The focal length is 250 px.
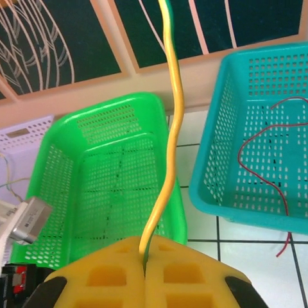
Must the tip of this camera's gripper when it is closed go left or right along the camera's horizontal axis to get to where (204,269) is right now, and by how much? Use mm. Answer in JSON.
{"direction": "right", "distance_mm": 17}

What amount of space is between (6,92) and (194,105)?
1.629 feet

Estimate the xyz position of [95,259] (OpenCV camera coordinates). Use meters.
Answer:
(-0.017, 0.030, 0.072)

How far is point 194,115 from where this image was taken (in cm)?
57.9

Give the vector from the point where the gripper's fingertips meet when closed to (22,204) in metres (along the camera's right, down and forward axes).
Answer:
(-0.124, 0.014, 0.145)

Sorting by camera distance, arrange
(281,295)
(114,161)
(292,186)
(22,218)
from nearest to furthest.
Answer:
(22,218), (281,295), (292,186), (114,161)

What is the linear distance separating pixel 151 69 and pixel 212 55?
0.13 metres

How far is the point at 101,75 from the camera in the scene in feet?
1.92

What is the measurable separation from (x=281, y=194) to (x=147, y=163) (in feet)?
0.82

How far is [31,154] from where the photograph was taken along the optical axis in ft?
2.17

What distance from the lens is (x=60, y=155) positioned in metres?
0.54

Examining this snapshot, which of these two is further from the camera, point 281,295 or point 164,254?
point 281,295

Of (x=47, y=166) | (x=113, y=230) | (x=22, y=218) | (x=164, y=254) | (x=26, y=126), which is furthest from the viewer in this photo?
(x=26, y=126)

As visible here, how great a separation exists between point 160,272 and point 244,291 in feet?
0.07

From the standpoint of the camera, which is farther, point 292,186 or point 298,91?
point 298,91

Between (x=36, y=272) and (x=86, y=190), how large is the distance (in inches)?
12.40

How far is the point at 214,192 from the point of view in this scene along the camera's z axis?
39.1 centimetres

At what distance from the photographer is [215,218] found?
41.7 centimetres

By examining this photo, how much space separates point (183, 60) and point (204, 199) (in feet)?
1.05

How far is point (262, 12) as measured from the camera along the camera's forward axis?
0.45m

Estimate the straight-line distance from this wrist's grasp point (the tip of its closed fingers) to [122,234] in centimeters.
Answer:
36.7

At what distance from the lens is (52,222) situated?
449mm

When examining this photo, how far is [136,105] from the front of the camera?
537 mm

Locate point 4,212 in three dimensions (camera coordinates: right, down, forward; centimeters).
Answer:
(-15.1, 6.0, 24.6)

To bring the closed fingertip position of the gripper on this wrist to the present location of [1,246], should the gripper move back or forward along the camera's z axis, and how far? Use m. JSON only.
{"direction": "forward", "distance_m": 0.123}

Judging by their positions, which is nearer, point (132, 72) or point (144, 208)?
point (144, 208)

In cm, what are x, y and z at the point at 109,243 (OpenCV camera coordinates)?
(-7.8, 15.8, 43.7)
